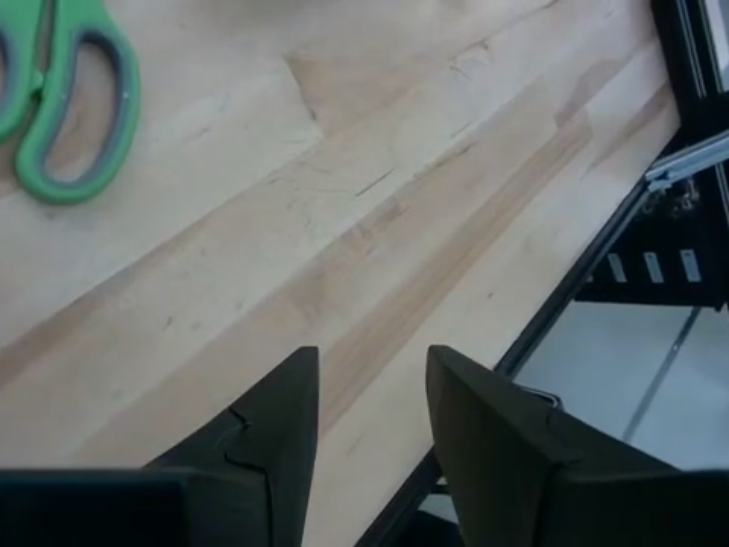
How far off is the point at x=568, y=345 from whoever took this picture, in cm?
201.7 cm
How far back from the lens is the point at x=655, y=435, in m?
2.489 m
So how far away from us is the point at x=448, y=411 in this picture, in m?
0.092 m
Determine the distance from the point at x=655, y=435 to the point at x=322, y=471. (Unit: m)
2.755 m
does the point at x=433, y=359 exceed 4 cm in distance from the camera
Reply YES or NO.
YES
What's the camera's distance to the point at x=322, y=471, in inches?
9.8 in
